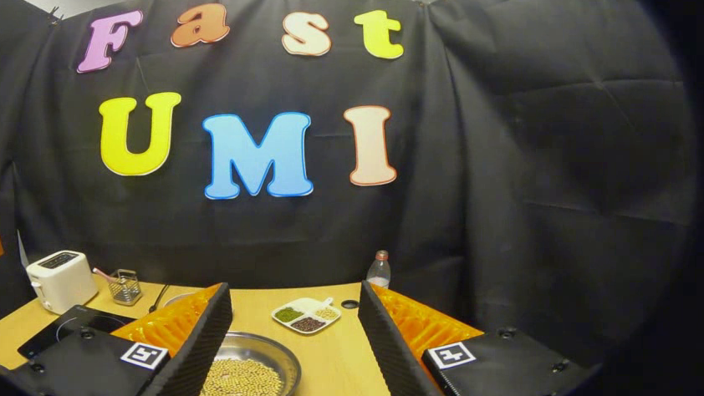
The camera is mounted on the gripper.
The range from the camera to the point at (x=132, y=153) is 0.64 m.
The range offset of the point at (x=441, y=306) beyond the point at (x=303, y=70) is 0.19 m.
The z-distance from the camera to the point at (x=477, y=17) is 0.70 m.
The depth of the point at (x=469, y=22) is 0.74 m.
The point at (x=214, y=23) lies at roughly 0.65 m from the camera.
